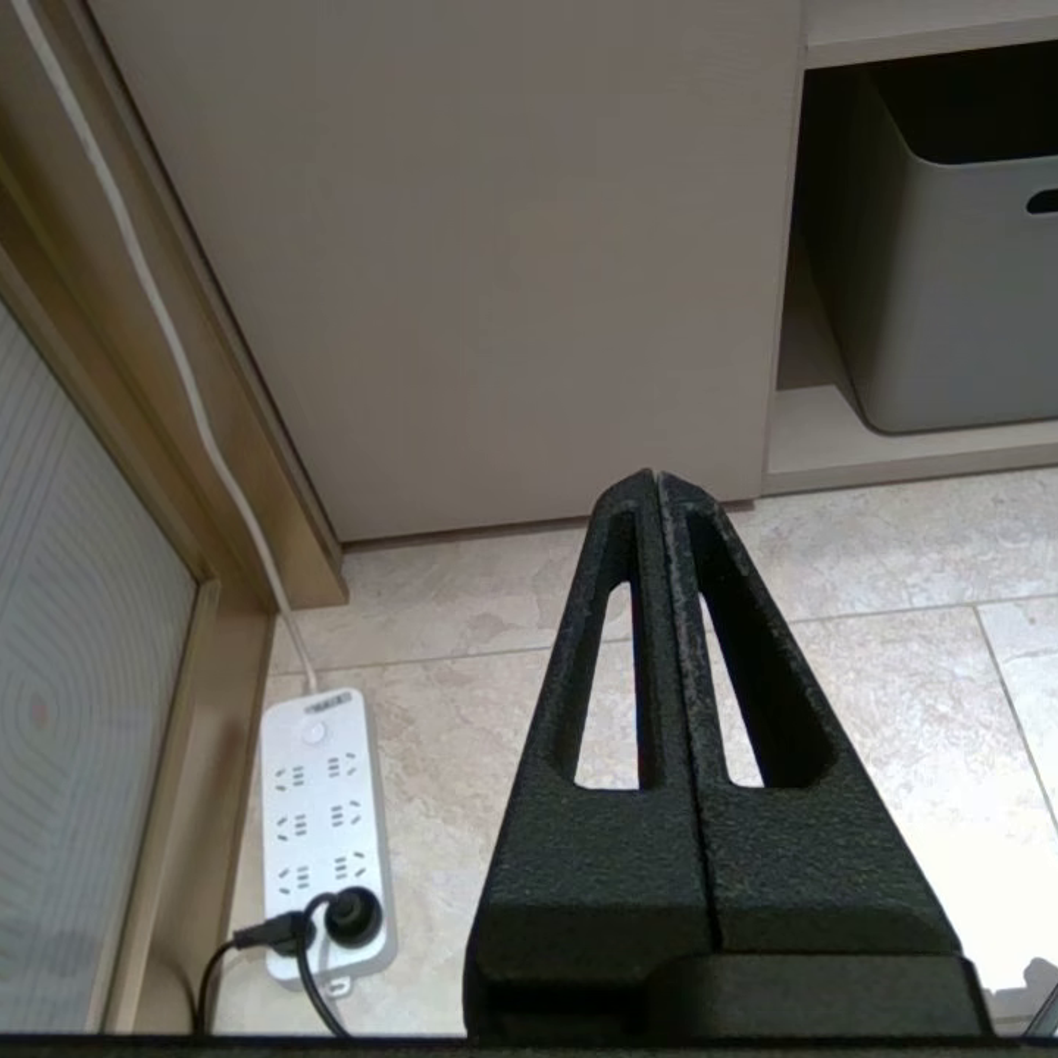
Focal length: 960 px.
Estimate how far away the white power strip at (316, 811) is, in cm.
77.4
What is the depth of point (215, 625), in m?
0.798
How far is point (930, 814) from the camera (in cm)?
75.1
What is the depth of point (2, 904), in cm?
51.4
